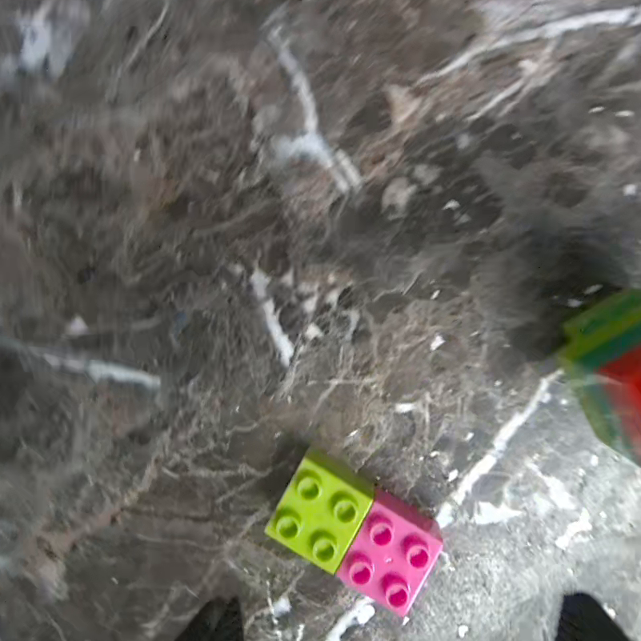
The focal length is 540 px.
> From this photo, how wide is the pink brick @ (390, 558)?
0.030 m
